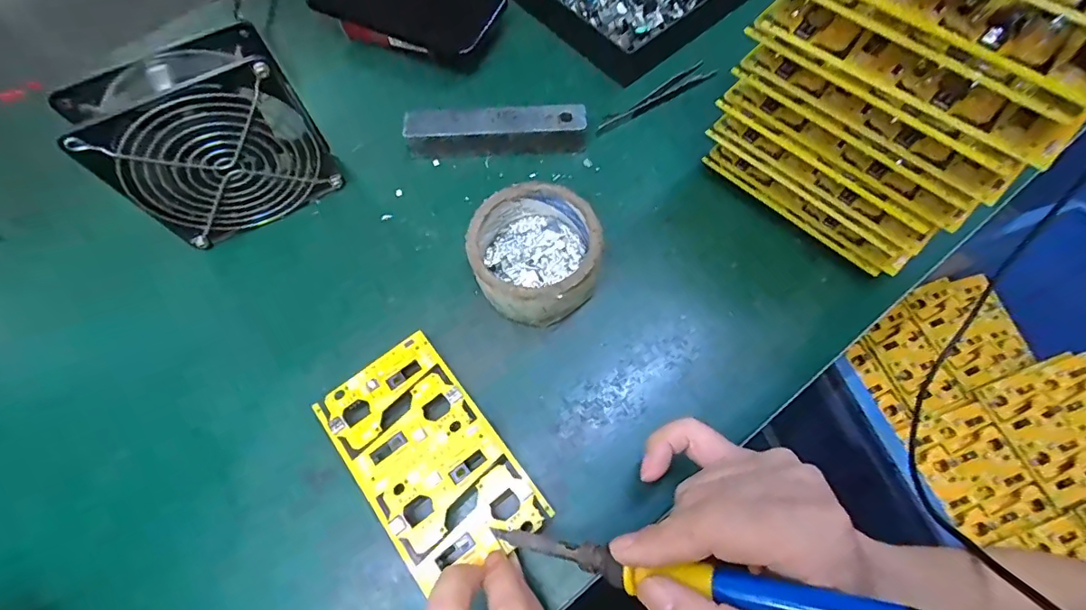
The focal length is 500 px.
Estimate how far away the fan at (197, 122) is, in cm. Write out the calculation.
Edge pixels: (64, 152), (279, 65)
Actual span across the view ≈ 15.7 cm
Span in pixels = √((279 - 64)² + (152 - 65)²) = 232 px
Distance = focal length · actual span / span in pixels = 500 · 15.7 / 232 = 33.8 cm
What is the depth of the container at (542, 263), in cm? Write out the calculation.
Edge pixels: (534, 181), (534, 326)
Actual span across the view ≈ 9.8 cm
Span in pixels = 326 - 181 = 145 px
Distance = focal length · actual span / span in pixels = 500 · 9.8 / 145 = 33.8 cm
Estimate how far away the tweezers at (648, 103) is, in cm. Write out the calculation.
Edge pixels: (595, 134), (714, 70)
Actual span across the view ≈ 11.1 cm
Span in pixels = √((714 - 595)² + (134 - 70)²) = 135 px
Distance = focal length · actual span / span in pixels = 500 · 11.1 / 135 = 41.1 cm
